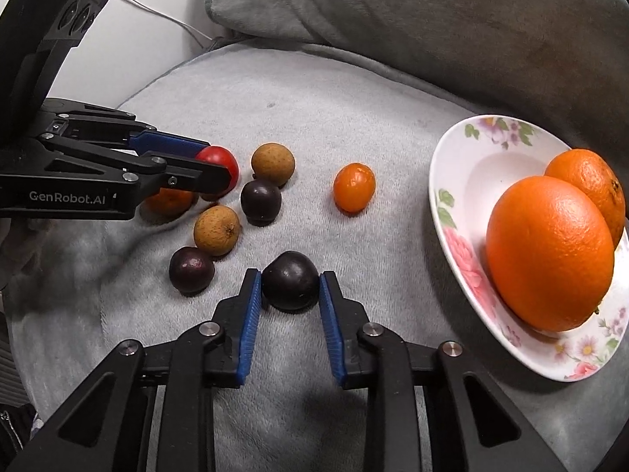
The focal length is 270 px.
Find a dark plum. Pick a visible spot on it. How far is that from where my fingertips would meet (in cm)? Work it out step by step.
Where the fingertips would meet: at (289, 284), depth: about 12.9 cm
Dark plum: at (291, 286), depth: about 11.1 cm
Forward = object depth - fingertip depth = 11.1 - 12.9 = -1.8 cm
Right of the fingertips: about 0.1 cm
Down from the fingertips: about -0.4 cm
Distance = sqrt(forward^2 + right^2 + down^2) = sqrt((-1.8)^2 + 0.1^2 + (-0.4)^2) = 1.8 cm
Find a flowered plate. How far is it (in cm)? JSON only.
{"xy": [460, 179], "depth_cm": 12.8}
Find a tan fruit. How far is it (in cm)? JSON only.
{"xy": [217, 229], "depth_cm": 13.4}
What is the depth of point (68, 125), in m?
0.114
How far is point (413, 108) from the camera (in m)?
0.201
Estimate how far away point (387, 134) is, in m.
0.185
